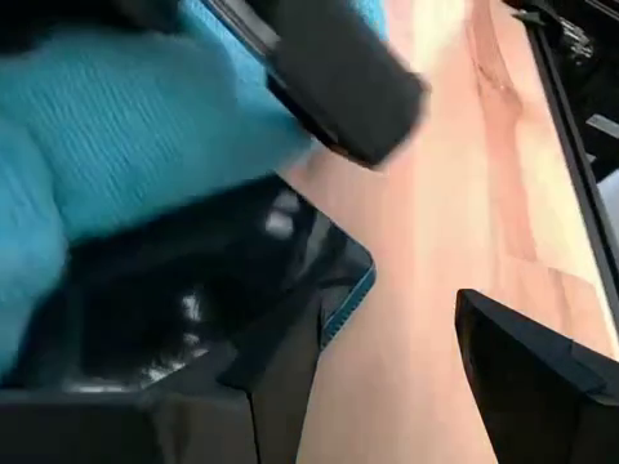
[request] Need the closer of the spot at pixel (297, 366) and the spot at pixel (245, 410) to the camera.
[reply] the spot at pixel (245, 410)
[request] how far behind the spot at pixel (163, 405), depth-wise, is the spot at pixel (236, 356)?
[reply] approximately 33mm
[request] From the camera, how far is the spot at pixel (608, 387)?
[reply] approximately 55mm
